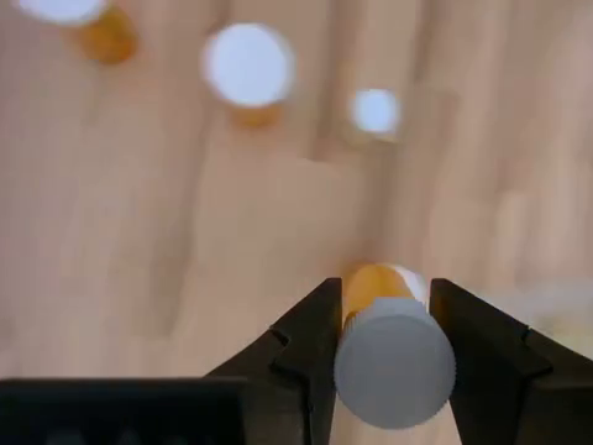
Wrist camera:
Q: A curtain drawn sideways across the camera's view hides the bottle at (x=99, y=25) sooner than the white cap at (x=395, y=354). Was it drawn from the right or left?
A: Left
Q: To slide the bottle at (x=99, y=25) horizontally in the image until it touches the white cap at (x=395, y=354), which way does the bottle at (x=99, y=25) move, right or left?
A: Right
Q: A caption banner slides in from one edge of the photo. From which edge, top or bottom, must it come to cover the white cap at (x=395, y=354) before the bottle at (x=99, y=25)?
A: Bottom
